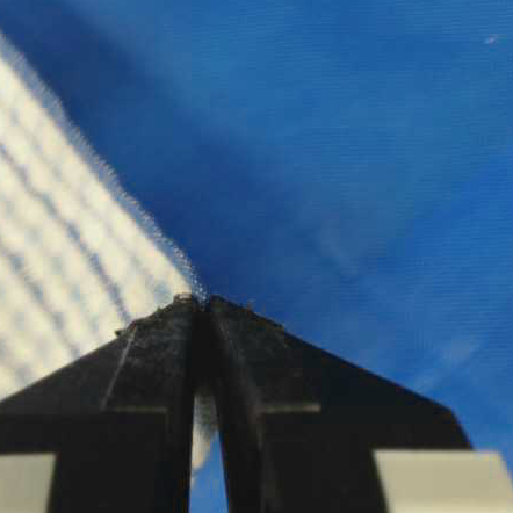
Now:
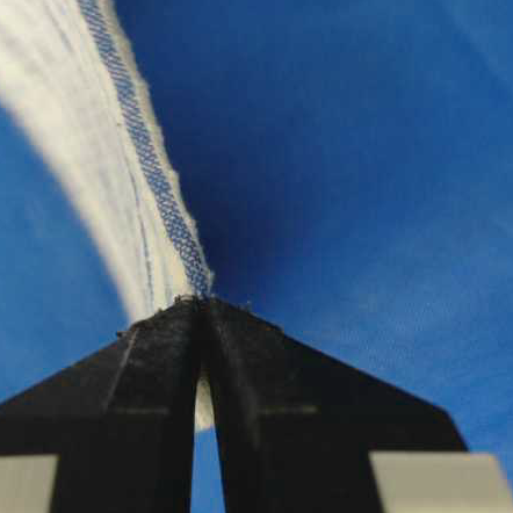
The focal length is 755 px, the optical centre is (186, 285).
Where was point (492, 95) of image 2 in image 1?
[242, 196]
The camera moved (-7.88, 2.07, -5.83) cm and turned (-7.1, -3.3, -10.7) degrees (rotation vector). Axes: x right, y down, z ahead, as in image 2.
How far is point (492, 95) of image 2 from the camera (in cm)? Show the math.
Same point in image 1: (242, 196)
Lens distortion: small
With the camera's turn undone = (242, 196) rotated by (7.1, 3.3, 10.7) degrees = (312, 115)
Disparity in x = 312 - 492 = -180 px
Pixels from centre = 312 - 186 = 126 px
Depth = (focal length * move right - pixels from centre * move ahead) / disparity = (755 * (-7.88) - 126 * (-5.83)) / (-180) = (-5949.4 - (-734.58)) / (-180) = -5214.82 / (-180) = 29.0 cm
